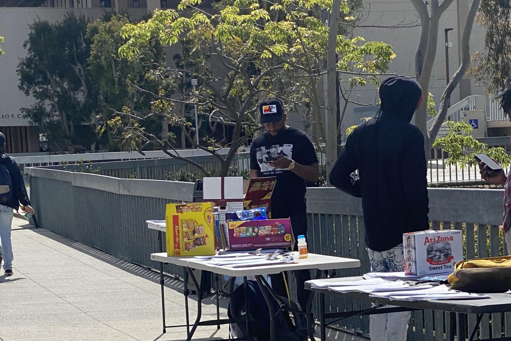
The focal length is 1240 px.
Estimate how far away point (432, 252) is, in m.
7.027
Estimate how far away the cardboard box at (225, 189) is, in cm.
1100.8
